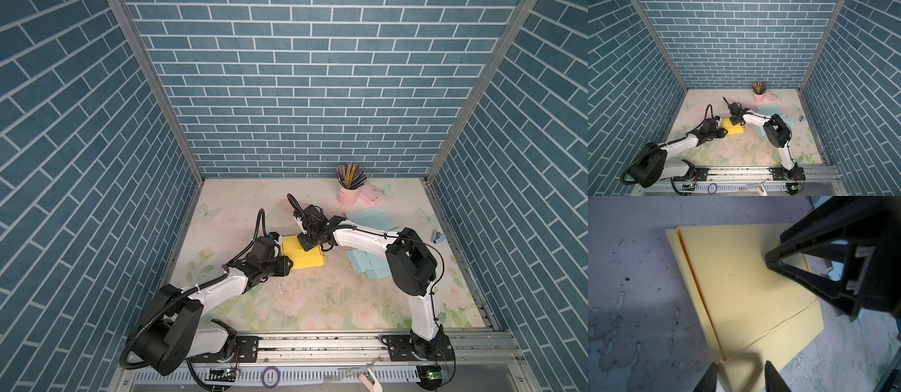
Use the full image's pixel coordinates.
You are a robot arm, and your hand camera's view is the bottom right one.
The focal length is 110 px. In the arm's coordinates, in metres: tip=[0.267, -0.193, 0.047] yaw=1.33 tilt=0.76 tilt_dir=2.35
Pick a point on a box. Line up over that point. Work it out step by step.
Box: at (749, 289)
Spot straight below the gripper: (739, 366)
Error right in the image ≈ 0.009 m
Error up in the image ≈ 0.063 m
Image right, in the arm's axes = (cos(yaw), sin(yaw)) = (cos(1.33), sin(1.33)) = (0.238, 0.971)
Image up, in the arm's axes = (-sin(yaw), cos(yaw)) = (-0.971, 0.238)
Move = error right × image right + error up × image up = 0.009 × (0.238, 0.971) + 0.063 × (-0.971, 0.238) = (-0.059, 0.024) m
Goal = tip + move = (0.267, -0.193) + (-0.059, 0.024) = (0.208, -0.169) m
Distance to move = √((-0.059)² + 0.024²) = 0.064 m
Lined up to begin with (within 0.02 m)? 0.064 ≥ 0.02, so no
